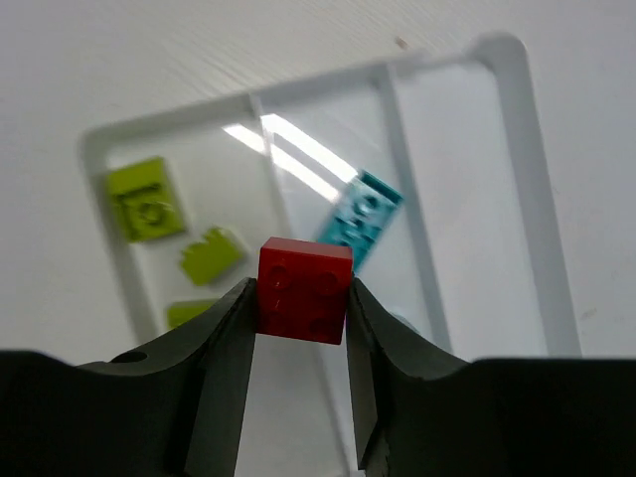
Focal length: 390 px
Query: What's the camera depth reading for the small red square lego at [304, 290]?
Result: Roughly 5.2 inches.
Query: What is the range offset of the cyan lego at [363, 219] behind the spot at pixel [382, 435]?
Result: Estimated 6.8 inches.
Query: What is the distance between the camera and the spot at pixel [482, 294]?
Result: Approximately 10.7 inches.
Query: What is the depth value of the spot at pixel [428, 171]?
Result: Approximately 10.3 inches.
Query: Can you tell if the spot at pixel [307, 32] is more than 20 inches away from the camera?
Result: no
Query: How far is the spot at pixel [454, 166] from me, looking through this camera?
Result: Around 10.3 inches.
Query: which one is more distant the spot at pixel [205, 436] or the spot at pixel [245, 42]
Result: That would be the spot at pixel [245, 42].
